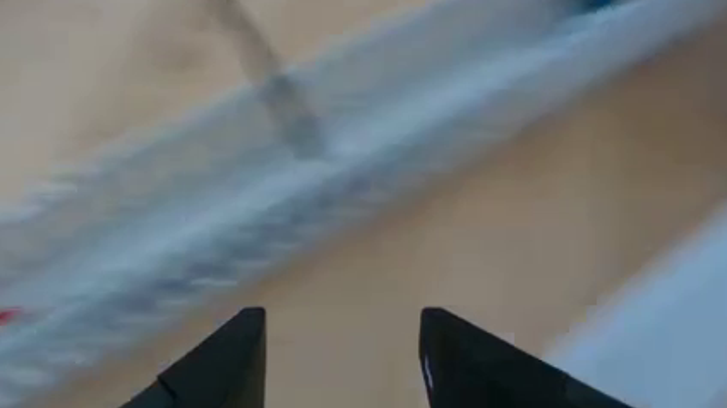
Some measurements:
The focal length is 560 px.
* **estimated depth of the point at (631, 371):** 21 cm
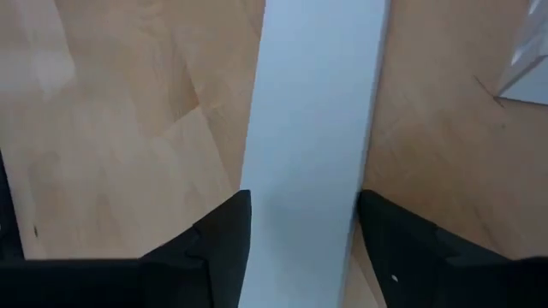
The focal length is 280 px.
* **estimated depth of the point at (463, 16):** 9 cm
